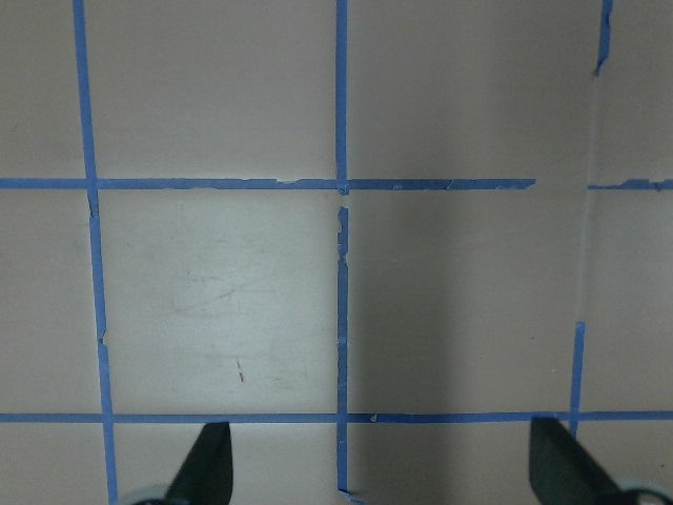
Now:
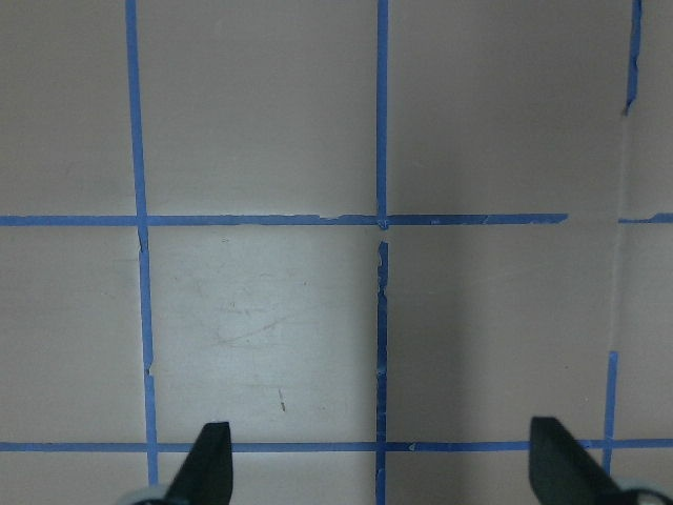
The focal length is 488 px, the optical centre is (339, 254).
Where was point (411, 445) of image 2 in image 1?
[373, 416]
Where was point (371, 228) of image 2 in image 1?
[331, 193]
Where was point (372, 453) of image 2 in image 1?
[333, 425]
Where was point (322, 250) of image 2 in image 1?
[280, 216]
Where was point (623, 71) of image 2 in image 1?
[594, 28]
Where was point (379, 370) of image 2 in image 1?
[339, 340]
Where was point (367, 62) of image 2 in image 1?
[326, 17]
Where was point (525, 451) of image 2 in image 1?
[490, 424]
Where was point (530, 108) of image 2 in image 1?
[497, 67]
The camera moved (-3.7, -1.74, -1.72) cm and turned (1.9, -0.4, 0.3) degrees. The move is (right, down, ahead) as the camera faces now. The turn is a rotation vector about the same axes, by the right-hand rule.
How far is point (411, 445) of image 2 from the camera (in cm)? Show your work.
Same point in image 1: (373, 416)
Lens distortion: small
With the camera's turn undone = (373, 416) rotated by (-1.9, 0.4, -0.3) degrees = (378, 434)
Disparity in x = 378 − 411 = -33 px
Pixels from centre = 378 − 339 = 39 px
Depth = (focal length × move right − pixels from centre × move ahead) / disparity = (488 × (-3.7) − 39 × (-1.72)) / (-33) = (-1805.6 − (-67.08)) / (-33) = -1738.52 / (-33) = 52.7 cm
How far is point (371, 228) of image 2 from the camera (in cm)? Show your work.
Same point in image 1: (331, 193)
Lens distortion: small
With the camera's turn undone = (331, 193) rotated by (-1.9, 0.4, -0.3) degrees = (334, 209)
Disparity in x = 334 − 371 = -37 px
Pixels from centre = 334 − 339 = -5 px
Depth = (focal length × move right − pixels from centre × move ahead) / disparity = (488 × (-3.7) − (-5) × (-1.72)) / (-37) = (-1805.6 − 8.6) / (-37) = -1814.2 / (-37) = 49.0 cm
